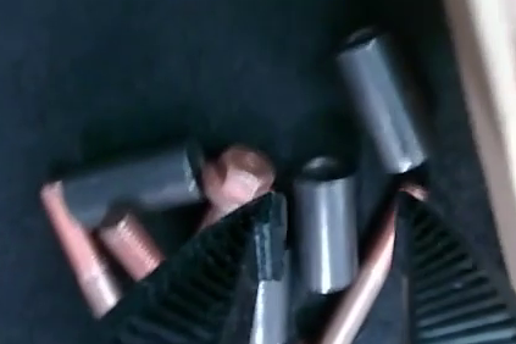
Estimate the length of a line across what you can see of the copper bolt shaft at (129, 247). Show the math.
Actual size ≈ 1.1 cm
Edge pixels: (115, 258), (146, 234)
Apparent size = √((146 - 115)² + (258 - 234)²) = 39 px
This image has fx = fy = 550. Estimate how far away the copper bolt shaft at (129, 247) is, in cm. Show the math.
Depth = focal length · actual size / apparent size = 550 · 1.1 / 39 = 15.5 cm
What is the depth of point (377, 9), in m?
0.140
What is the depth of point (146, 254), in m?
0.151
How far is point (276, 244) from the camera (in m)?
0.124
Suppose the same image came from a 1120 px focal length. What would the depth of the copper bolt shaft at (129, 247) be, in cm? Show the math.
Depth = focal length · actual size / apparent size = 1120 · 1.1 / 39 = 31.6 cm
